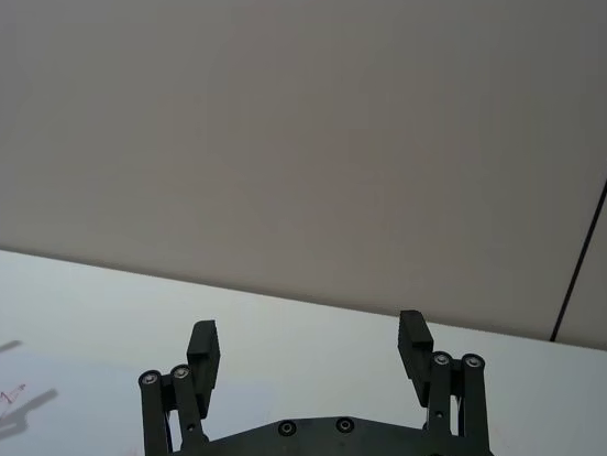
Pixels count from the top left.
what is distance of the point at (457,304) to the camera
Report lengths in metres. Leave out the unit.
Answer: 0.490
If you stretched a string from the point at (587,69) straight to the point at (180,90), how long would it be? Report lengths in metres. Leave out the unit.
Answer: 0.387
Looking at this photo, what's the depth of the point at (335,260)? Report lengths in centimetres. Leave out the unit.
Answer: 49.1
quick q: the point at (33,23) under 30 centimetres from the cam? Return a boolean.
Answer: False
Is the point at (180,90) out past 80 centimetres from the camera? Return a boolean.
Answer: False
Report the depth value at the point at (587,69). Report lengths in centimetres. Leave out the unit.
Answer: 38.2
